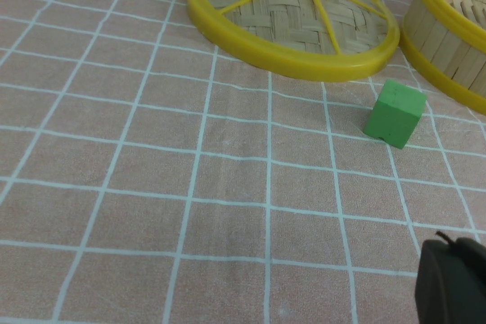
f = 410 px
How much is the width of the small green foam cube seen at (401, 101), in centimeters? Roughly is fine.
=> 4
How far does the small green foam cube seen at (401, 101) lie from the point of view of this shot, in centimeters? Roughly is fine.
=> 32
